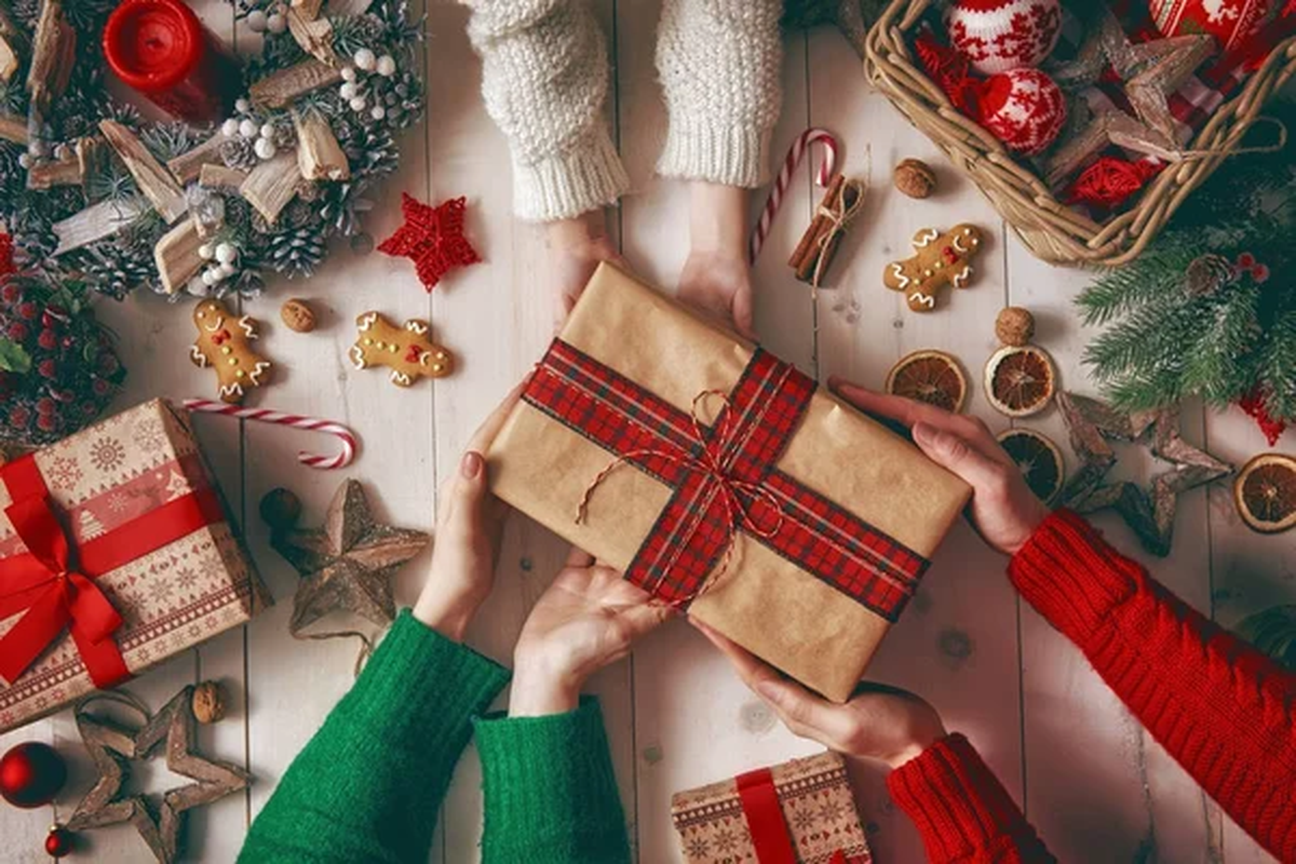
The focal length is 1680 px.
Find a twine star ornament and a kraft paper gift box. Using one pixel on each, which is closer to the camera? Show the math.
Twine star ornament: at (346, 564), depth ≈ 130.1 cm
Kraft paper gift box: at (722, 482), depth ≈ 115.1 cm
Depths: 115.1 < 130.1
Answer: kraft paper gift box
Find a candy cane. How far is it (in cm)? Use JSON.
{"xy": [294, 424], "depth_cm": 132.6}
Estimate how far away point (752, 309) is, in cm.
130.9
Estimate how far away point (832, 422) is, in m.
1.155
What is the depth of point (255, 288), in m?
1.299
